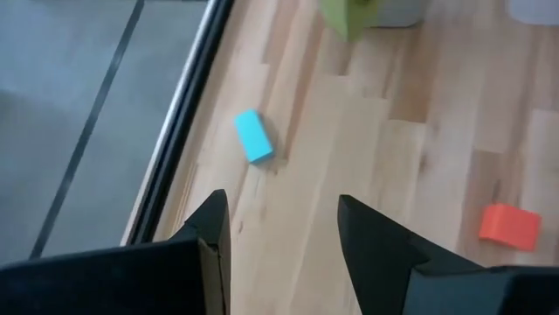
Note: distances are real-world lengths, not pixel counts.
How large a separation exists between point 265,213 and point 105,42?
2046 millimetres

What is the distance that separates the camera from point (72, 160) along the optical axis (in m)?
1.616

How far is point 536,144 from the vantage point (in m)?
0.254

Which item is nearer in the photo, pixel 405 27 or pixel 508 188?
pixel 508 188

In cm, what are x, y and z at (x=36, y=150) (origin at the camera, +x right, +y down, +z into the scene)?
(-151.4, -5.5, 172.6)

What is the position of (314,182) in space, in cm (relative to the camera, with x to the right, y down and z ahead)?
(3.5, 2.4, 30.2)

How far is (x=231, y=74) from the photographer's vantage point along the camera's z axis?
36.9cm

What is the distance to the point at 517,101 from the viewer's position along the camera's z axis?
0.267 m

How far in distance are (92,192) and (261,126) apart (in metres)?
1.568

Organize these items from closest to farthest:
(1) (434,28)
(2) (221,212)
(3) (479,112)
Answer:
(2) (221,212) → (3) (479,112) → (1) (434,28)

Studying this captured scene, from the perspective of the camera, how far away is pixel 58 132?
1.714 metres

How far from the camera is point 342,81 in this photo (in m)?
0.323

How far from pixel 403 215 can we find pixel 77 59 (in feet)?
7.438

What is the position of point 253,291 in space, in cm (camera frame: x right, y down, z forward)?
(-2.8, 13.5, 28.9)

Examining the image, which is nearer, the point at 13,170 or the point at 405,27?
the point at 405,27

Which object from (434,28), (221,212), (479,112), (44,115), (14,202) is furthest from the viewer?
(44,115)

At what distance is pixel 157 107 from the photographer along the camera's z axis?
5.065 feet

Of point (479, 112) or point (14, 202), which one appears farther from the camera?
point (14, 202)

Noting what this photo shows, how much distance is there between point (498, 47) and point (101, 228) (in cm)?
168.1

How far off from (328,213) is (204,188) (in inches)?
5.86

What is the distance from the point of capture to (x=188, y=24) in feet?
5.411

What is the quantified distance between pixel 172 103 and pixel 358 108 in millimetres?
242

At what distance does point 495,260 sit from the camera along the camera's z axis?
9.46 inches
